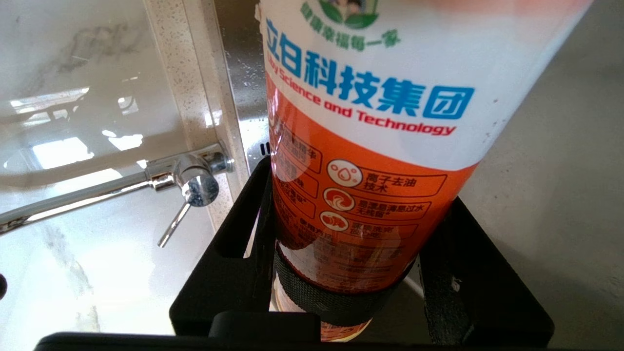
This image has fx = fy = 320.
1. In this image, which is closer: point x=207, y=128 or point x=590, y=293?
point x=590, y=293
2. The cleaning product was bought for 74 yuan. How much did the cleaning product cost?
It cost 74 yuan.
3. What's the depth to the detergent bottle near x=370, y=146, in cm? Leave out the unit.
5.2
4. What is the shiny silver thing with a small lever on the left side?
It looks like a metal faucet.
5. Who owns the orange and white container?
I can't tell from the photo who owns it.
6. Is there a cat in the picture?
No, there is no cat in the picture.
